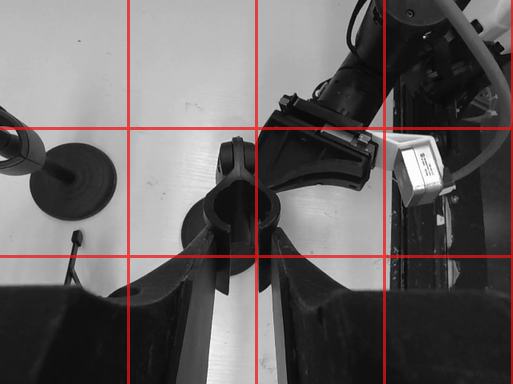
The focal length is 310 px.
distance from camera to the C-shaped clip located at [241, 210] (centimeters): 15.3
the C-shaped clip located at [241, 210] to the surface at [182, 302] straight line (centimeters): 8.1
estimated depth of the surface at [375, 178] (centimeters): 48.1
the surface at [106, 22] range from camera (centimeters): 49.4
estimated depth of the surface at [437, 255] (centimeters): 46.3
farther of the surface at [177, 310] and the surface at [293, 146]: surface at [293, 146]
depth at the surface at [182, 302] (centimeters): 7.5
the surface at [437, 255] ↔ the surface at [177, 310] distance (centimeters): 48.9
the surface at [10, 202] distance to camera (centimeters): 42.1
